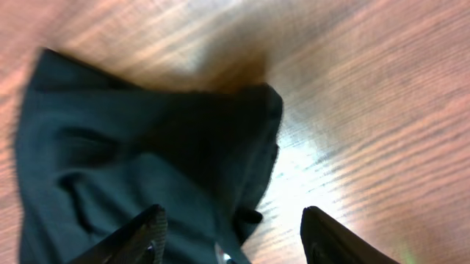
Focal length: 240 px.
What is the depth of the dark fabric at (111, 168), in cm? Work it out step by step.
Actual size ≈ 21.0 cm
Edge pixels: (15, 153), (263, 192)
Size in the image = √((263 - 15)² + (192 - 153)²) = 251 px
Distance = focal length · actual size / size in the image = 240 · 21.0 / 251 = 20.1 cm
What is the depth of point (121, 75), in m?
0.163
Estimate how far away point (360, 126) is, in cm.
16.7
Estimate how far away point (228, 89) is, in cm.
16.2
